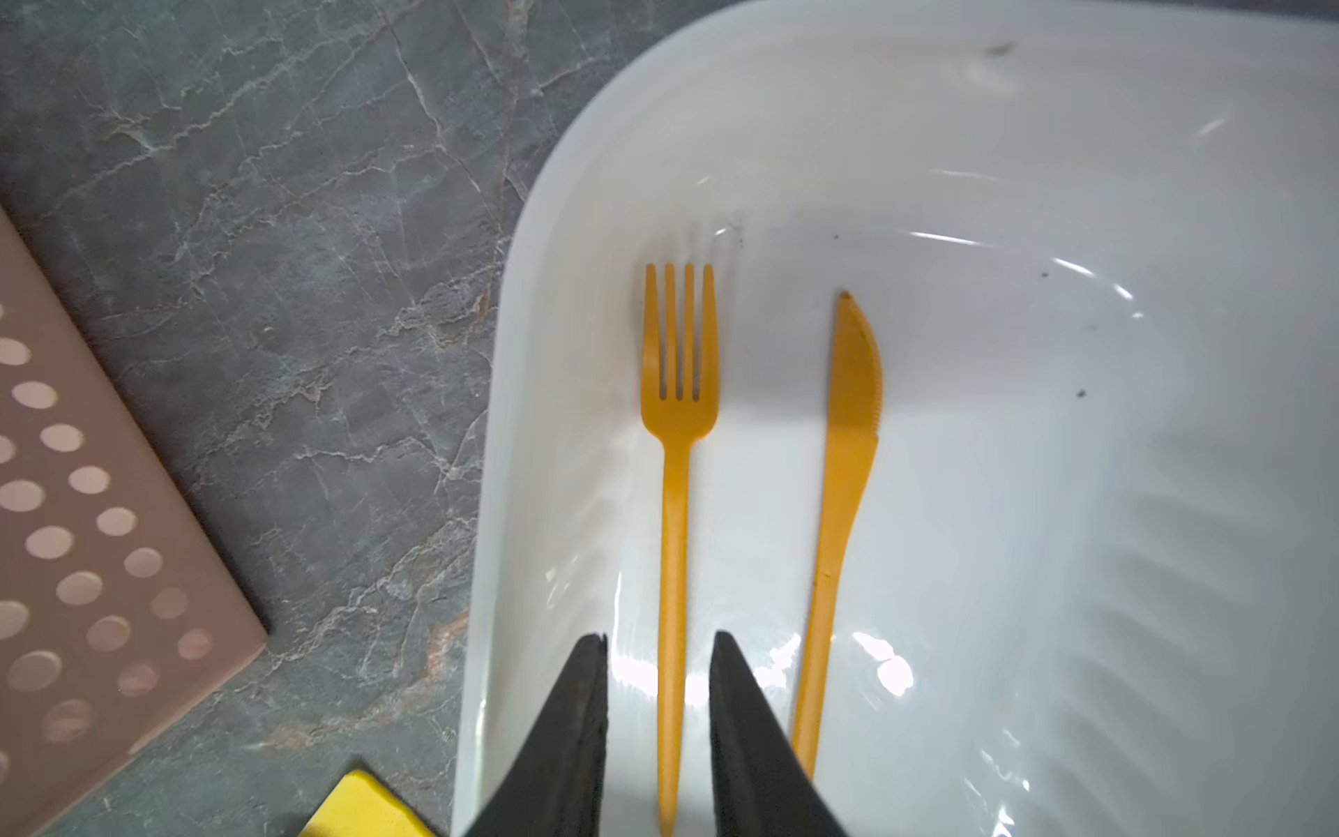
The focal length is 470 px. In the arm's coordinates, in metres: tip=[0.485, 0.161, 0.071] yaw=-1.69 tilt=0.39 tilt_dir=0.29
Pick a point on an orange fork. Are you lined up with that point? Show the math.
Orange fork: pixel (681, 408)
Going straight down, the gripper lands at: (678, 555)
Offset right in the image ≈ 0.000 m
Offset up in the image ≈ 0.042 m
Image right, in the arm's axes = (cos(yaw), sin(yaw)) = (cos(-1.69), sin(-1.69)) = (-0.119, -0.993)
Image up, in the arm's axes = (-sin(yaw), cos(yaw)) = (0.993, -0.119)
Move = offset right × image right + offset up × image up = 0.000 × (-0.119, -0.993) + 0.042 × (0.993, -0.119) = (0.042, -0.005) m
Target = tip + move = (0.485, 0.161) + (0.042, -0.005) = (0.527, 0.156) m
Length of the move = √(0.042² + (-0.005)²) = 0.042 m
Lined up (within 0.02 m)? 0.042 ≥ 0.02, so no
